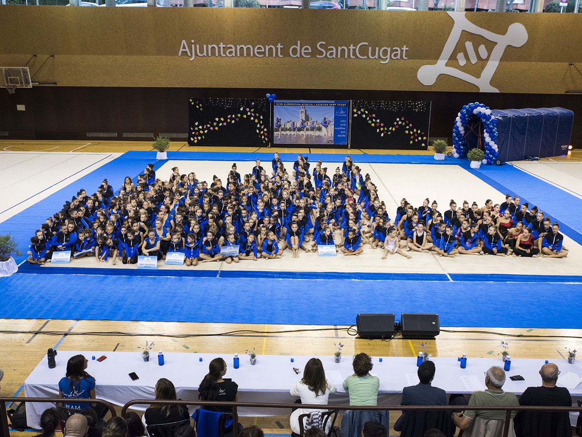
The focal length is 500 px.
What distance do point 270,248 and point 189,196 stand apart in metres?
3.65

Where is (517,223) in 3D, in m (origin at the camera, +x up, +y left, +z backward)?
(-0.12, -5.58, -12.28)

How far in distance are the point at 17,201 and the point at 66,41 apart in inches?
475

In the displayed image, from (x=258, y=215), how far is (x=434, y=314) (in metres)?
6.23

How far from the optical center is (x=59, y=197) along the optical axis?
15746mm

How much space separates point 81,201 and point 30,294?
372 centimetres

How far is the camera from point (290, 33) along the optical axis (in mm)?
24047

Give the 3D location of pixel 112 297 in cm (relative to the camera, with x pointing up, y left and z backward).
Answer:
(-149, 339, -946)

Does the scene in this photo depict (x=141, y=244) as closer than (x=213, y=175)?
Yes

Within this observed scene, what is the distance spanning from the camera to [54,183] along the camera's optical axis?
17.6m

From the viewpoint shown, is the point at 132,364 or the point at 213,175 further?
the point at 213,175

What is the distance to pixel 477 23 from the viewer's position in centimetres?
2385

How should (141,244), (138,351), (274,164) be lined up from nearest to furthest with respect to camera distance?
(138,351) < (141,244) < (274,164)

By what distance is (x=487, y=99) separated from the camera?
82.9 feet

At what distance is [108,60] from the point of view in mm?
24342

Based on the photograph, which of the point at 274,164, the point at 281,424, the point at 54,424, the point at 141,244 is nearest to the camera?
the point at 54,424

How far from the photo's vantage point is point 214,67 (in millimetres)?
24506

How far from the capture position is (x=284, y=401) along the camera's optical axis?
5.78 meters

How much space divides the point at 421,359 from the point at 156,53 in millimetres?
22009

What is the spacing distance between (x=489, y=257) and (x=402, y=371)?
6.50m

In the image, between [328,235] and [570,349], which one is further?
[328,235]

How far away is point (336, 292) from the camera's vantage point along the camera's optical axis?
9.78 metres

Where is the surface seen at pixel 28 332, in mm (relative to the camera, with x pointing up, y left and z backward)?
(-1854, 4285, -8163)
